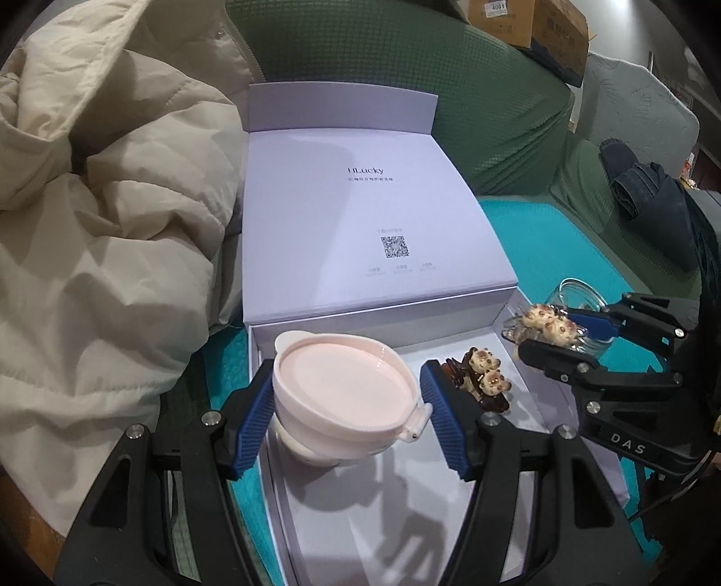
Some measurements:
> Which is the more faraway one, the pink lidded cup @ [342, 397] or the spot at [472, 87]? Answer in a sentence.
Seen from the camera, of the pink lidded cup @ [342, 397] and the spot at [472, 87] the further one is the spot at [472, 87].
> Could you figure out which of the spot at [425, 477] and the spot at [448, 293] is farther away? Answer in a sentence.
Between the spot at [448, 293] and the spot at [425, 477], the one that lies farther from the camera is the spot at [448, 293].
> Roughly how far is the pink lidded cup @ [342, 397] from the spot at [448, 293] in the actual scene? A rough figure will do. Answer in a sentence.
The estimated distance from the spot at [448, 293] to the pink lidded cup @ [342, 397] is 13 centimetres.
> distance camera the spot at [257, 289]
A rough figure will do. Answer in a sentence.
Looking through the camera, the spot at [257, 289] is about 17 centimetres away.
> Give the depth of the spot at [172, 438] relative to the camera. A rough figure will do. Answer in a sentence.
Along the camera's viewing axis, the spot at [172, 438] is 6 centimetres out.
